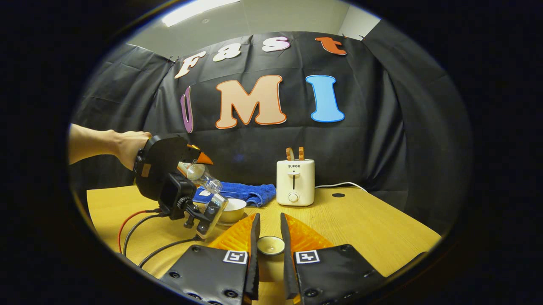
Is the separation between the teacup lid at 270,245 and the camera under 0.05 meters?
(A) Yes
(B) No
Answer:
B
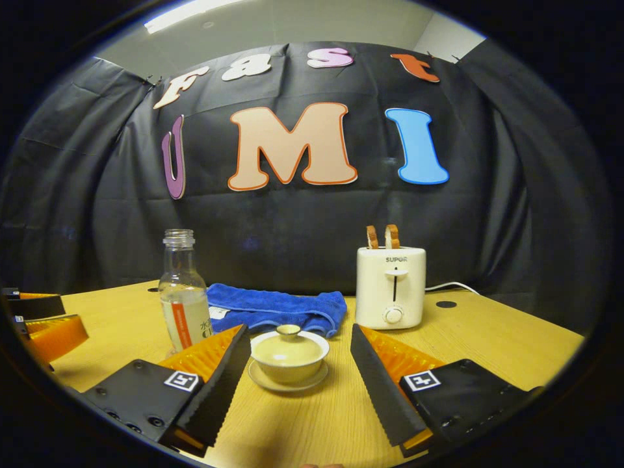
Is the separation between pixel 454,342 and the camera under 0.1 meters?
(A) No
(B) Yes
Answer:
A
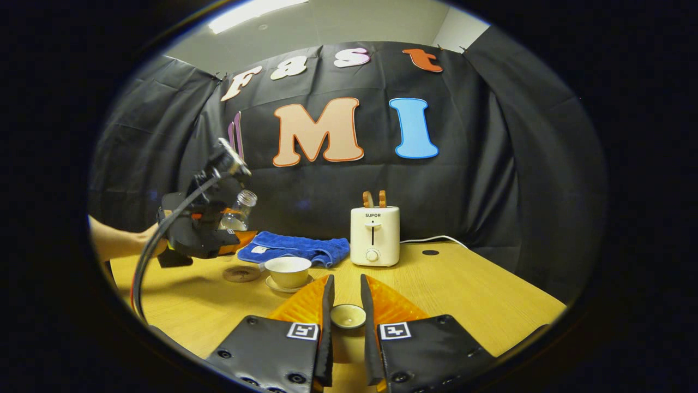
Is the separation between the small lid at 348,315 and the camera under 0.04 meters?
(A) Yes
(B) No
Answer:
B
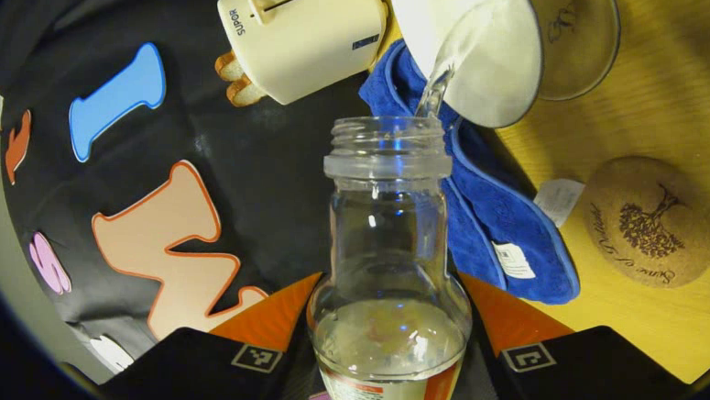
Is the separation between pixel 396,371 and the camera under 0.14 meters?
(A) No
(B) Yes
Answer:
B
